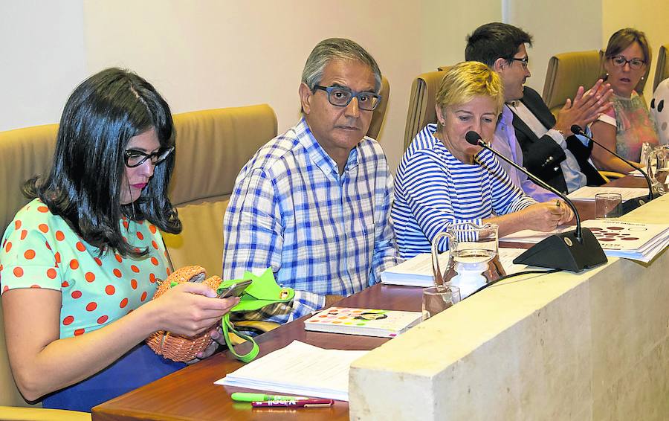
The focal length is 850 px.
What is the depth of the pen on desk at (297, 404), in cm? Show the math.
Edge pixels: (251, 403), (333, 402)
True span ≈ 12.1 cm
Apparent span = sqrt((333 - 251)^2 + (403 - 402)^2) = 82 px
Depth = focal length * true span / apparent span = 850 * 12.1 / 82 = 125.4 cm
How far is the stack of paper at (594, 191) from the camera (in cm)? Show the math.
Edge pixels: (569, 194), (648, 193)
True span ≈ 26.9 cm
Apparent span = sqrt((648 - 569)^2 + (194 - 193)^2) = 79 px
Depth = focal length * true span / apparent span = 850 * 26.9 / 79 = 289.4 cm
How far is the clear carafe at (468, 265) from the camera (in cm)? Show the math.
Edge pixels: (464, 222), (464, 299)
True span ≈ 14.0 cm
Apparent span = 299 - 222 = 77 px
Depth = focal length * true span / apparent span = 850 * 14.0 / 77 = 154.5 cm
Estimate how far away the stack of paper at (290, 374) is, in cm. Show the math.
Edge pixels: (215, 381), (349, 398)
True span ≈ 21.4 cm
Apparent span = sqrt((349 - 215)^2 + (398 - 381)^2) = 135 px
Depth = focal length * true span / apparent span = 850 * 21.4 / 135 = 134.7 cm
